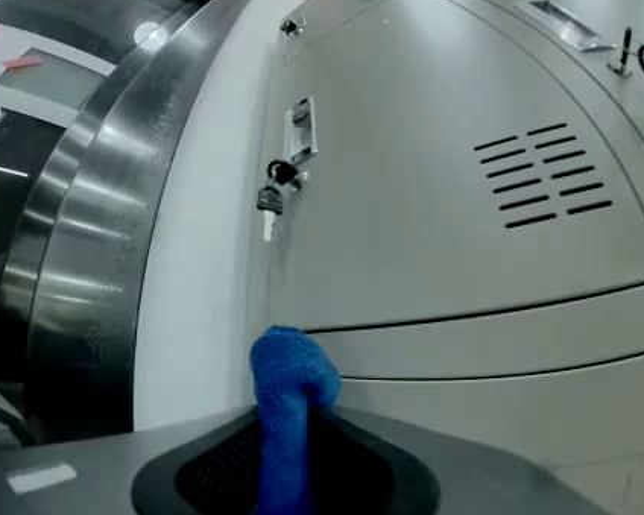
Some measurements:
<question>For my depth test, please say which of the spot at <410, 412> and the spot at <97, 167> is the farther object.</question>
<answer>The spot at <97, 167>.</answer>
<question>Estimate the real-world distance between the spot at <164, 306> and the spot at <410, 412>.</question>
<answer>19.9 centimeters.</answer>
<question>what is distance between the spot at <319, 128> and the spot at <286, 148></question>
<answer>4.6 centimeters.</answer>
<question>Depth estimate for the spot at <319, 128>, please.</question>
<answer>22.9 centimeters.</answer>
<question>distance from camera to the spot at <286, 451>?</question>
<answer>7.0 centimeters.</answer>
<question>Is the spot at <239, 470> nearer to the camera than the spot at <286, 148>, or the other way round?</question>
<answer>The spot at <239, 470>.</answer>
<question>distance camera the spot at <164, 306></question>
<answer>16.6 centimeters.</answer>
